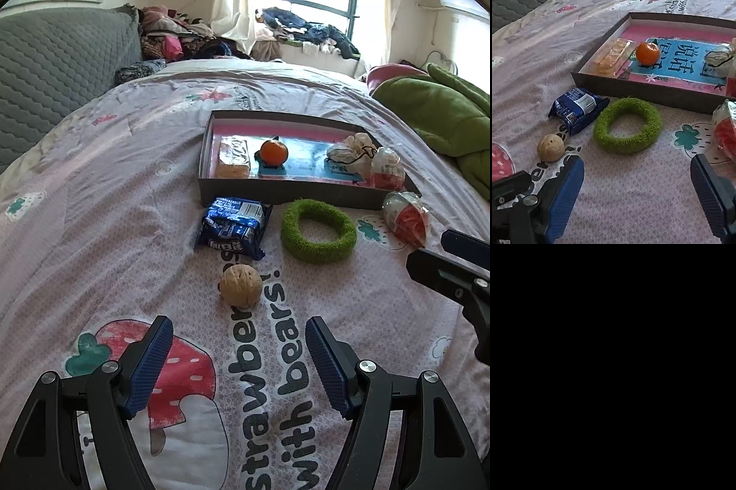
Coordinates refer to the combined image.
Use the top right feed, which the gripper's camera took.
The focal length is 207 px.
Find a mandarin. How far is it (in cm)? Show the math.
Location: (648, 53)
Edge pixels: (648, 41), (648, 67)
Size in pixels = 67 - 41 = 26 px
Actual size ≈ 3.9 cm
Distance = focal length · actual size / size in pixels = 207 · 3.9 / 26 = 31.0 cm
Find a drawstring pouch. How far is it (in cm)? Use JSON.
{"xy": [723, 58], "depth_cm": 28.1}
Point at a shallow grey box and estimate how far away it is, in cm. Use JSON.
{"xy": [674, 102], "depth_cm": 25.3}
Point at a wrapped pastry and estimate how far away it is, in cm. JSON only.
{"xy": [612, 55], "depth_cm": 31.6}
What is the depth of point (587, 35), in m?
0.433
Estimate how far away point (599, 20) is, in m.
0.485
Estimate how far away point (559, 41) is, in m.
0.430
